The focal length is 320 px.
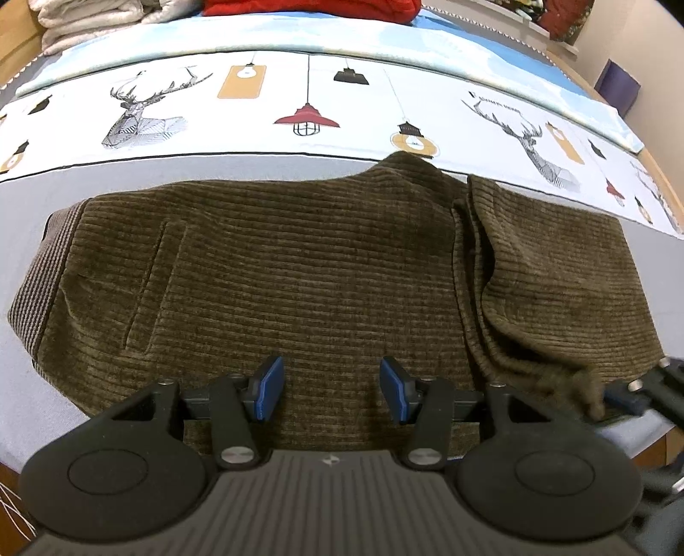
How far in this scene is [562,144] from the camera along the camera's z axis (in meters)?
0.464

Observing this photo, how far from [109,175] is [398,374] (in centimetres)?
35.2

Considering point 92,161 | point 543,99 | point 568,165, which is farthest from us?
point 543,99

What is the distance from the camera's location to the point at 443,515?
0.141 feet

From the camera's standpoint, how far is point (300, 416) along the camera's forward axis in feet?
0.596

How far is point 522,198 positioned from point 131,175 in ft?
1.310

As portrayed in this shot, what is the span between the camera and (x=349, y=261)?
240mm

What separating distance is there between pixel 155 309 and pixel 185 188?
100 millimetres

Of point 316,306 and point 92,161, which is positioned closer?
point 316,306

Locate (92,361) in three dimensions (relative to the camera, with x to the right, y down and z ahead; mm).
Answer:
(-156, 49, 158)

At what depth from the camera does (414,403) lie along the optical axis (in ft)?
0.321

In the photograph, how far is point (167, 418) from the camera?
7.2 centimetres

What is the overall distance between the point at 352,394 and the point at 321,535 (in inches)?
6.24

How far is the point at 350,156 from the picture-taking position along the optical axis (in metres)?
0.328

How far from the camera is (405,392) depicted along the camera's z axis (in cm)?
10.3

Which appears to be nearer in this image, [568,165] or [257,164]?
[257,164]

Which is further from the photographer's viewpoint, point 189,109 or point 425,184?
point 189,109

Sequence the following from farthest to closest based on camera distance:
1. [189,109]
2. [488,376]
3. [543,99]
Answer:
[543,99]
[189,109]
[488,376]

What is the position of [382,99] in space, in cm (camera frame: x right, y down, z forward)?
(7.2, -27.4, 40.5)

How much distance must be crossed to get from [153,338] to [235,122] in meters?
0.278

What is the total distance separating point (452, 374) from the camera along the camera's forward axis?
0.212 metres

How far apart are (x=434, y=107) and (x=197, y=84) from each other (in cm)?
36.4

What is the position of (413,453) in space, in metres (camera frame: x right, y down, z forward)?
(0.018, 0.037, 0.062)
